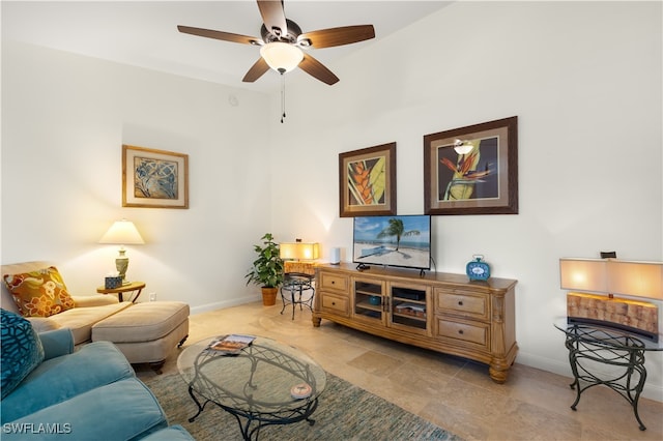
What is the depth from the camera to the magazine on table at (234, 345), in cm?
216.6
